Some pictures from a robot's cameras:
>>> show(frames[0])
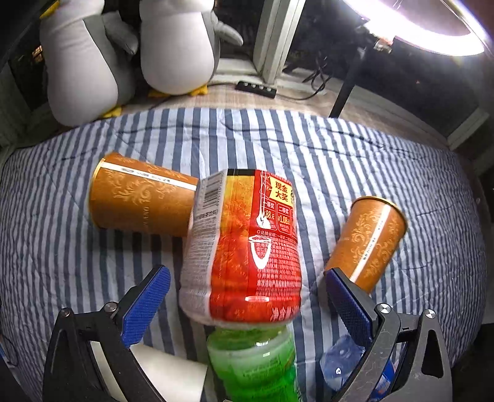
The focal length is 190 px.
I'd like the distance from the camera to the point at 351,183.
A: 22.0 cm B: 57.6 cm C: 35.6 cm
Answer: A
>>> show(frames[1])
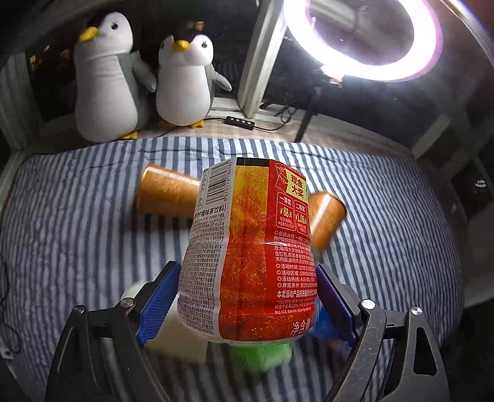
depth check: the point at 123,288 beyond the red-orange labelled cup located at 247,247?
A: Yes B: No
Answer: A
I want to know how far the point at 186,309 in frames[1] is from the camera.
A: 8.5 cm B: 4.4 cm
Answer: A
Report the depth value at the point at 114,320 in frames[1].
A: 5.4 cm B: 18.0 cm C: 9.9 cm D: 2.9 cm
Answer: A
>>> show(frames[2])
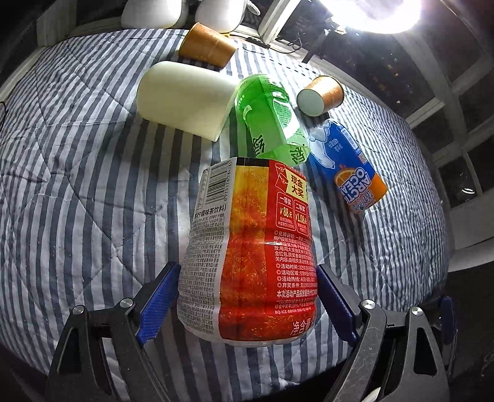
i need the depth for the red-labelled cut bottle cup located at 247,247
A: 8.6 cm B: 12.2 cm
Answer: A
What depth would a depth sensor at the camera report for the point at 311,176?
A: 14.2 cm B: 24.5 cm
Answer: B
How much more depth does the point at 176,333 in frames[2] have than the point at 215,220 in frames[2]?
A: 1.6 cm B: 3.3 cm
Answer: B
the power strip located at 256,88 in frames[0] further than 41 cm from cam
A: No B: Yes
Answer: A
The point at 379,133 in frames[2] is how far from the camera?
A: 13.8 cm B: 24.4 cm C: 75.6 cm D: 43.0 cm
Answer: D
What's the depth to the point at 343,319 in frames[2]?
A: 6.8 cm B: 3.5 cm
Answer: A
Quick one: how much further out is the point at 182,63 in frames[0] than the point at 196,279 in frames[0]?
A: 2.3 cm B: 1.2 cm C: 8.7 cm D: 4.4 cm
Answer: C
